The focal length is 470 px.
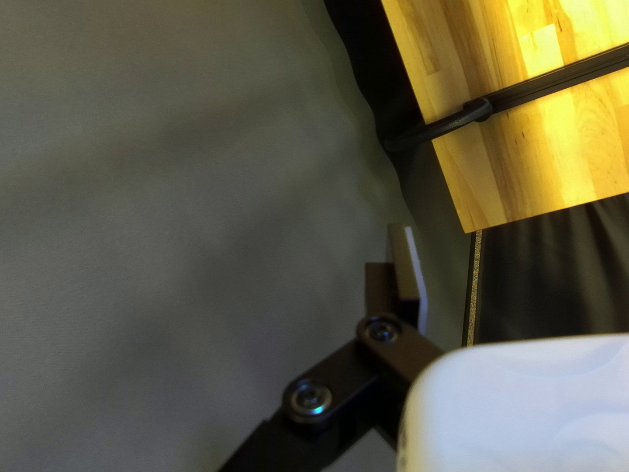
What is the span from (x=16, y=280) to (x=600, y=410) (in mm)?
268

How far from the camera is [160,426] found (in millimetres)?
280

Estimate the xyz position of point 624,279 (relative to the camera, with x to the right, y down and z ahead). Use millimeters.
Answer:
(394, 55, 559)

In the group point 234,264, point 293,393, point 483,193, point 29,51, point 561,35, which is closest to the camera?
point 293,393

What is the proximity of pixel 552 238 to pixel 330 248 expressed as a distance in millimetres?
373

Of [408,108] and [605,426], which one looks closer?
[605,426]

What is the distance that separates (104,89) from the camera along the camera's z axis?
1.085 ft

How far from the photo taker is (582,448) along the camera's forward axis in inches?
2.31

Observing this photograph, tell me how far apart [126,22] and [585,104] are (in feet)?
1.50

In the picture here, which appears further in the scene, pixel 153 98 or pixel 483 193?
pixel 483 193

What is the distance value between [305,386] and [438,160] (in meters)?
0.57

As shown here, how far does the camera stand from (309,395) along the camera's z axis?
9.2 centimetres

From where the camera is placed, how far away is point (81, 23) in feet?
1.10

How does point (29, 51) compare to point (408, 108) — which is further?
point (408, 108)

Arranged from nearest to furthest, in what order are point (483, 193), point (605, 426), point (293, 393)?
point (605, 426) → point (293, 393) → point (483, 193)

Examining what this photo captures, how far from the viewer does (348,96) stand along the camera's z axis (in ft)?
2.03

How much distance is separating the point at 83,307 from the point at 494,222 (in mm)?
482

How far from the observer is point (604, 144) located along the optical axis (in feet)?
1.65

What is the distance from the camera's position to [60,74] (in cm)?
31.0

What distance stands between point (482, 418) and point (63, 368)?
246mm

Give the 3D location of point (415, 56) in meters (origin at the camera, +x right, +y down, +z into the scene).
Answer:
(0.117, -0.206, 0.529)

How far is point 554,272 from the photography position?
24.00 inches

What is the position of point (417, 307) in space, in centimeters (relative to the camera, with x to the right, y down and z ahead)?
(2.4, 1.7, 10.6)
